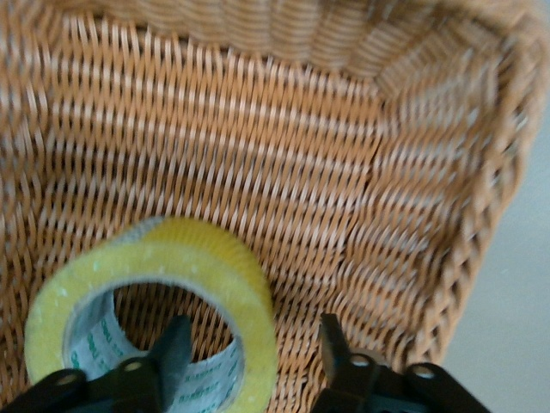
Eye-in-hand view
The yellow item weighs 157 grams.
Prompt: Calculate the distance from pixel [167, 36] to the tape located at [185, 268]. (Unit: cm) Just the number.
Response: 11.3

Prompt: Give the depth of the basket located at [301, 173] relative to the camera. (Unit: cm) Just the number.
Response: 18.0

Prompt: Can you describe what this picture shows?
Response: A roll of yellow tape sits in a brown woven basket, with black gripper fingers at the bottom edge and a plain grey surface to the right.

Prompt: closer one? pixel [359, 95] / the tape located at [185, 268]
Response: tape located at [185, 268]

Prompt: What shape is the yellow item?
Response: A thick ring

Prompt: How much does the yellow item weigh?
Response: The yellow item weighs 157 grams.

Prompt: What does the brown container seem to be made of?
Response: It seems to be made of woven wicker.

